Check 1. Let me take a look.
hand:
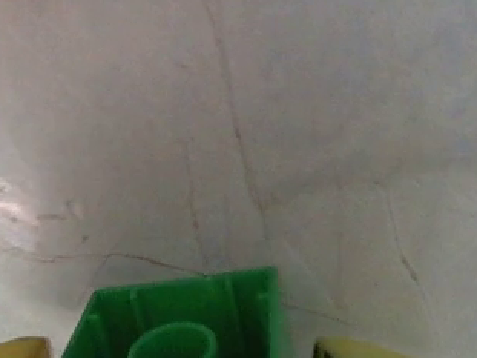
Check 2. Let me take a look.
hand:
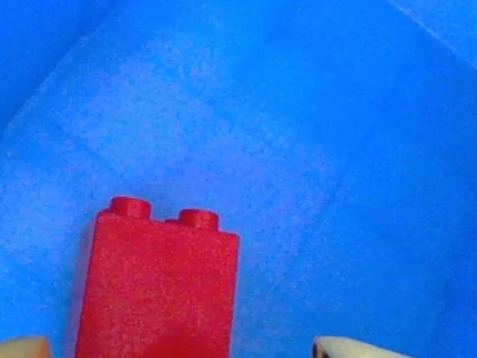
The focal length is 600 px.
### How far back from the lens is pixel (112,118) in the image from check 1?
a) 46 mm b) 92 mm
b)

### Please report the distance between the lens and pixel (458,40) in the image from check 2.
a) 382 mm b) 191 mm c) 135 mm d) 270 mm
b)

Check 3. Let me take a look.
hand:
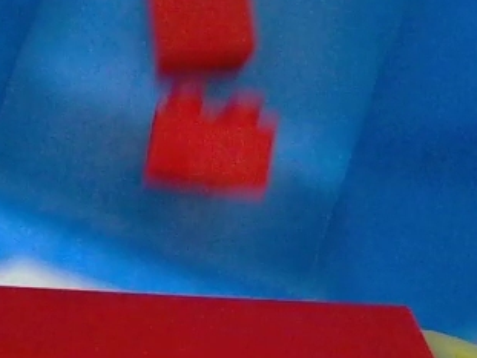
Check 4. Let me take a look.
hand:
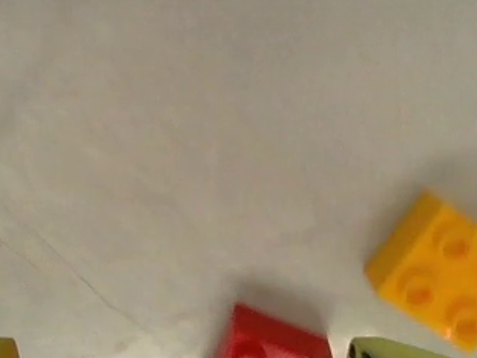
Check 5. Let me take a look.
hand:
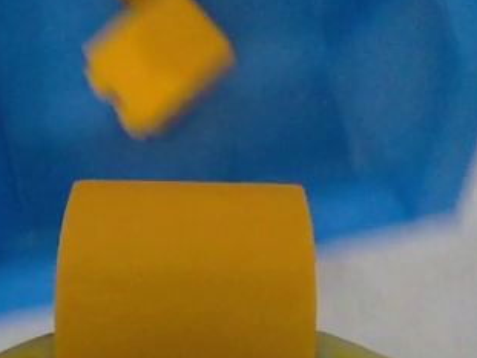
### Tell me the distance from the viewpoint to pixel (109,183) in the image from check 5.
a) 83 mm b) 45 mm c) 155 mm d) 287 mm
a)

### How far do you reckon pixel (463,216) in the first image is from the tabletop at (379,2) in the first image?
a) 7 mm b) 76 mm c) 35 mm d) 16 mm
c)

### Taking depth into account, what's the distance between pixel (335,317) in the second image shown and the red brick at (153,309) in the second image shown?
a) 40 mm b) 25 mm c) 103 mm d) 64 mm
d)

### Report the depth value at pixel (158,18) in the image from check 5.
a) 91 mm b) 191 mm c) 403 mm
b)

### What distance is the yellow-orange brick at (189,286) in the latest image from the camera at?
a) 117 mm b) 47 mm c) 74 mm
c)

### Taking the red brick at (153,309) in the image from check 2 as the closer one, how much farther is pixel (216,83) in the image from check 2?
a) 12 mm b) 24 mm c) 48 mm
c)

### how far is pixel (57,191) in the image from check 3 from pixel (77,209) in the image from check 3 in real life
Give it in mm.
10 mm

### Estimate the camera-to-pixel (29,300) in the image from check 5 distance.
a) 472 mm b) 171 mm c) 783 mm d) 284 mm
b)

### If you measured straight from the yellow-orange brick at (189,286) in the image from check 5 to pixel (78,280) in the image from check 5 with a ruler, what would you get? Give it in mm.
13 mm

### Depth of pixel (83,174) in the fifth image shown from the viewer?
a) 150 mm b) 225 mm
b)

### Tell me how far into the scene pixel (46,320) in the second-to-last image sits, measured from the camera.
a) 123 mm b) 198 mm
b)

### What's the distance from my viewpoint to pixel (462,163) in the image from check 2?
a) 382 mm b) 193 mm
b)

